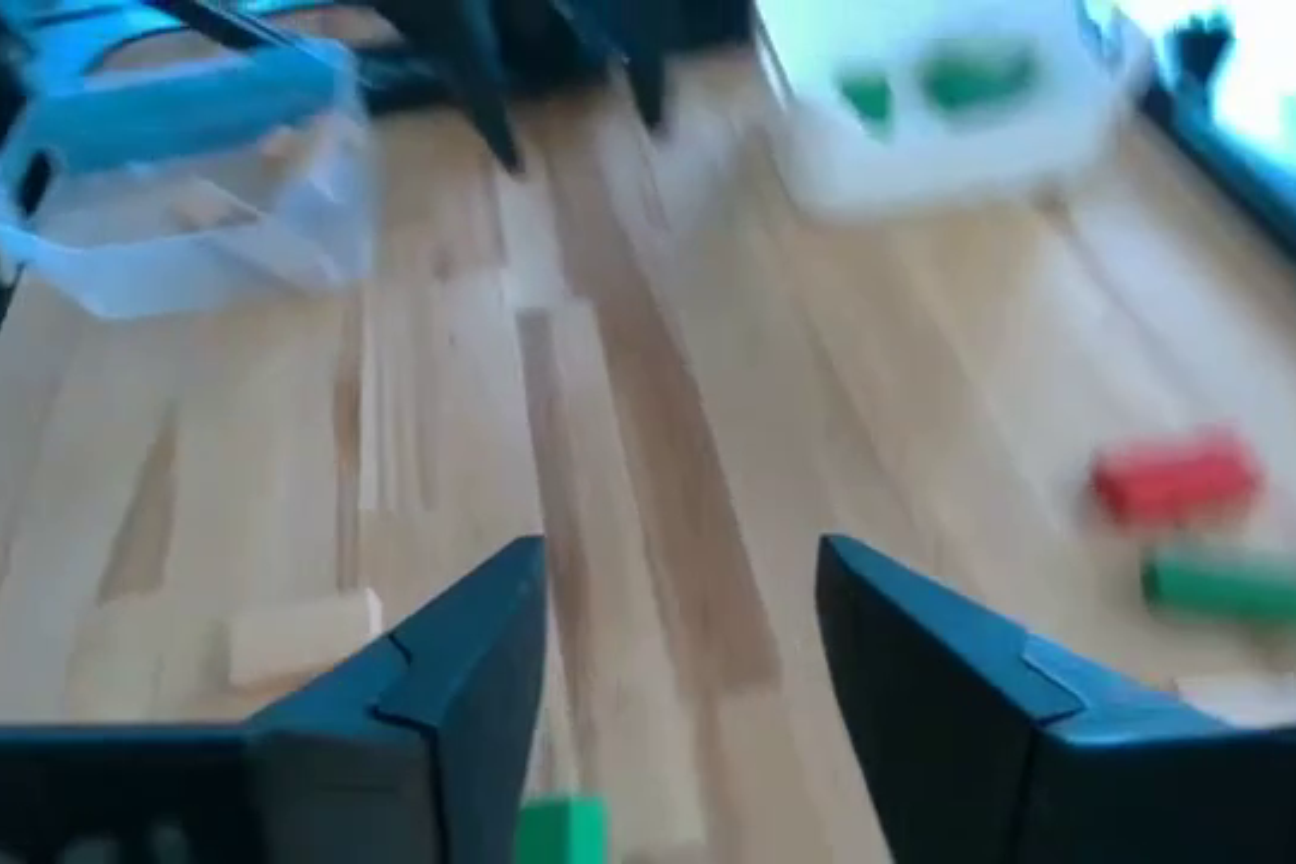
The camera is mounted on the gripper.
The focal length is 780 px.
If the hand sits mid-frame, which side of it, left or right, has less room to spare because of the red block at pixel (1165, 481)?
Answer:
right
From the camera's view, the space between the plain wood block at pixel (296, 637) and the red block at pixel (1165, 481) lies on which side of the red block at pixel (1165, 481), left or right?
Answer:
left
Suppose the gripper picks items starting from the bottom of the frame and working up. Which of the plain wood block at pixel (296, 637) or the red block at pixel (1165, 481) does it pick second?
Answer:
the red block
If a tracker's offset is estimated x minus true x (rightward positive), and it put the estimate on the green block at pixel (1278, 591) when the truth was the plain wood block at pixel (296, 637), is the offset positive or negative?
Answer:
positive
